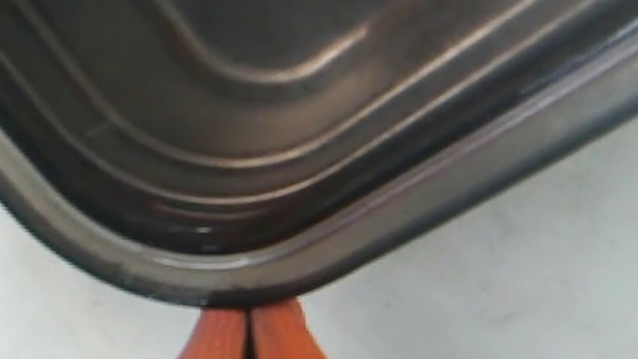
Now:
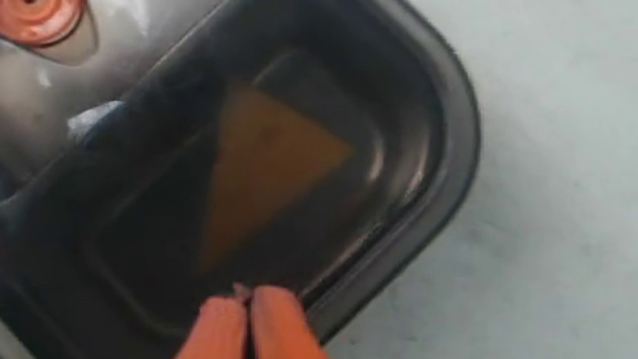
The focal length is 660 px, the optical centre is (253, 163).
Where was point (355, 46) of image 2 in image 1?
out of view
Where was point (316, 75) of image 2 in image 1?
out of view
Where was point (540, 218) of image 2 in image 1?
out of view
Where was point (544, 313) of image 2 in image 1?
out of view
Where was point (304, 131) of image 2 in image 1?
out of view
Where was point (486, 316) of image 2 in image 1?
out of view
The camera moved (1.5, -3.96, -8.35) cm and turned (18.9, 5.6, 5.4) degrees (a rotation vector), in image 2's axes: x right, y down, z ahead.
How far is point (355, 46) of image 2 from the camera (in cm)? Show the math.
In image 1: out of view, so can't triangulate
Depth ≈ 23.6 cm
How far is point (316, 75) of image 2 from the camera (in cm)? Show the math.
In image 1: out of view, so can't triangulate
Depth ≈ 25.1 cm
